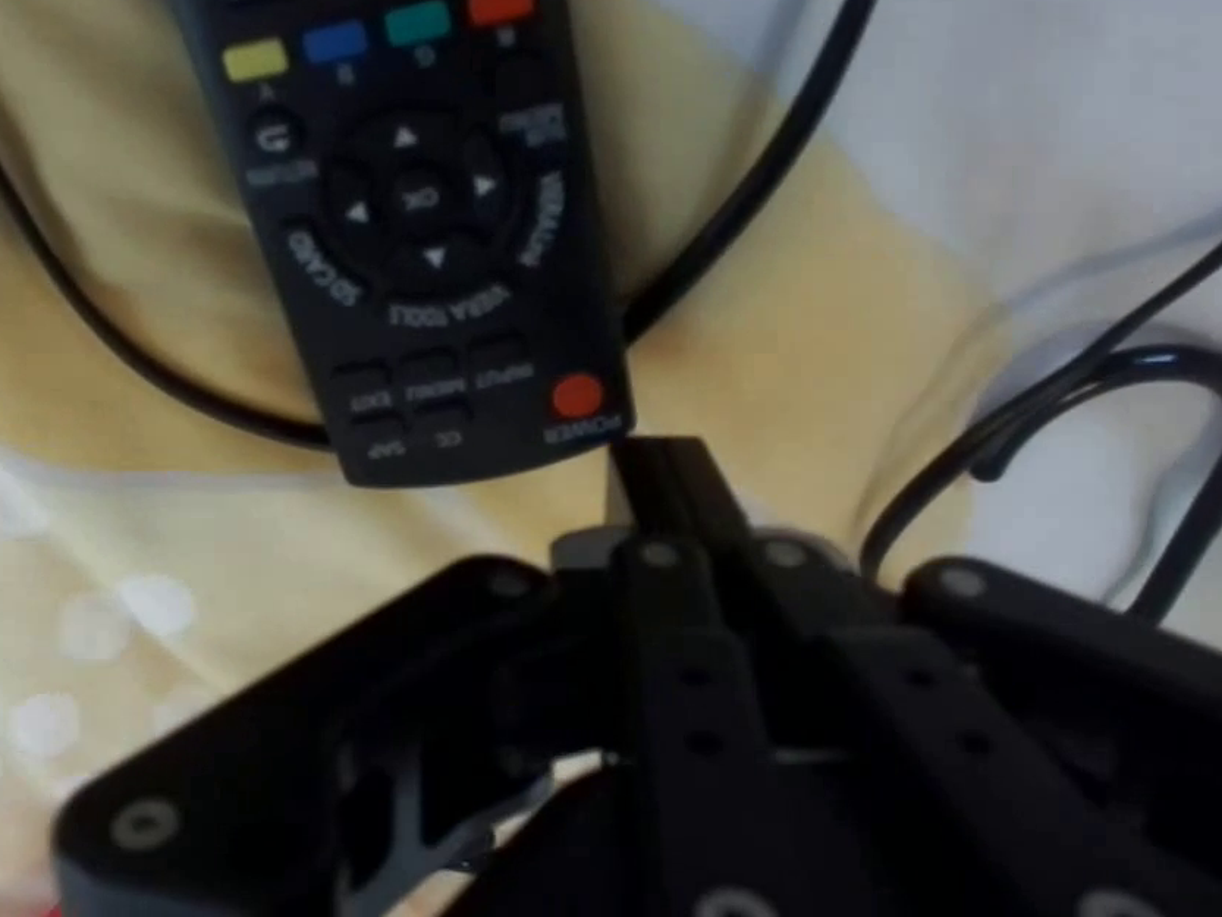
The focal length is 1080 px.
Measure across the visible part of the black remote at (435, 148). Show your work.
Real size ≈ 4.8 cm
Endpoints: (238, 180), (584, 124)
Apparent size = √((584 - 238)² + (180 - 124)²) = 351 px
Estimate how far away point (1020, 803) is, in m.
0.079
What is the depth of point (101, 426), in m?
0.180
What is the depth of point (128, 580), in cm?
19.9
